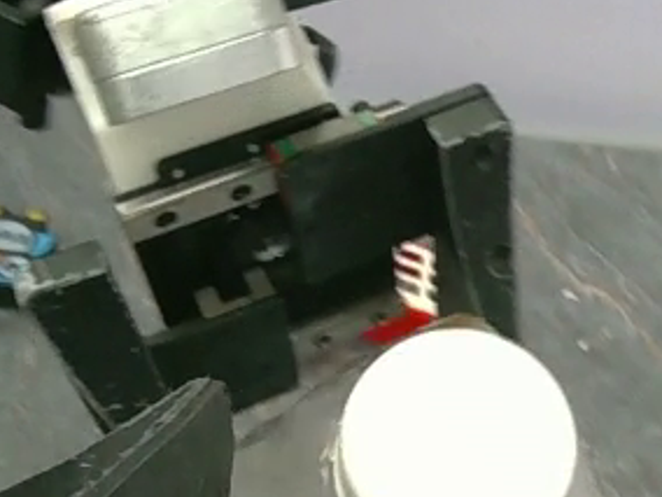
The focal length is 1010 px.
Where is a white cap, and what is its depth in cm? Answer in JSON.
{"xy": [460, 444], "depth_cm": 16.3}
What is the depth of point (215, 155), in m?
0.26
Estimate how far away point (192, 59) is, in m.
0.21
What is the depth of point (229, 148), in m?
0.26
